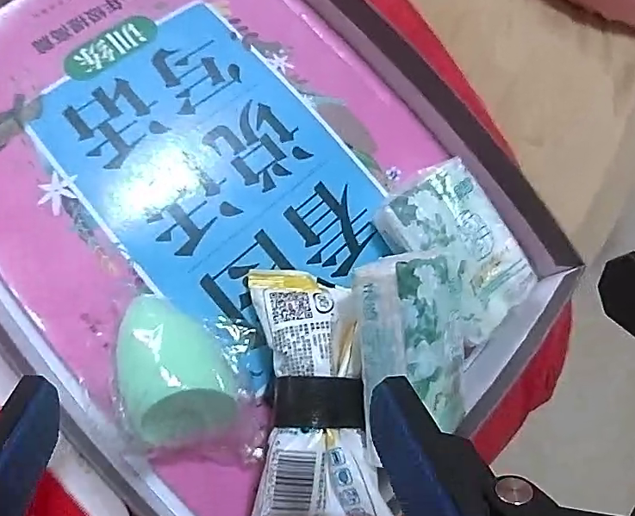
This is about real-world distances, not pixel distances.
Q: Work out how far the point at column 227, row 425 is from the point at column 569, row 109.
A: Just about 12.1 inches.
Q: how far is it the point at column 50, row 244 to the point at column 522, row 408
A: Roughly 10.1 inches.
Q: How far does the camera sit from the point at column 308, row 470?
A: 7.2 inches from the camera.
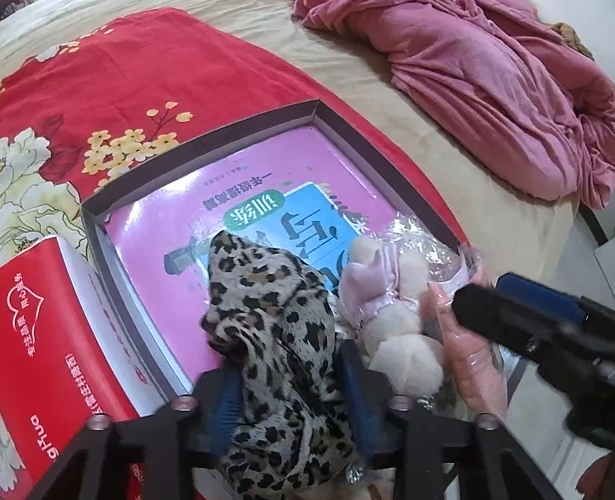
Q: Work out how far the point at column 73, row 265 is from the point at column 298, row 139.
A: Just about 8.3 inches.
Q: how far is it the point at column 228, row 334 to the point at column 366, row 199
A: Roughly 7.3 inches.
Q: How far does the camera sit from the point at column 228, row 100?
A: 10.9 inches from the camera.
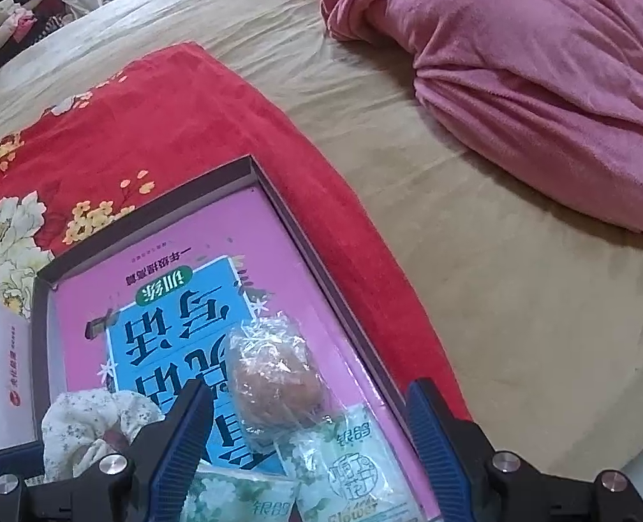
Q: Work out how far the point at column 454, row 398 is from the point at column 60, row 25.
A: Just about 86.0 inches.
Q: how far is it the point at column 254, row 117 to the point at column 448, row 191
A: Roughly 8.7 inches.
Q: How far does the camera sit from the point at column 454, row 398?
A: 8.0 inches from the camera.
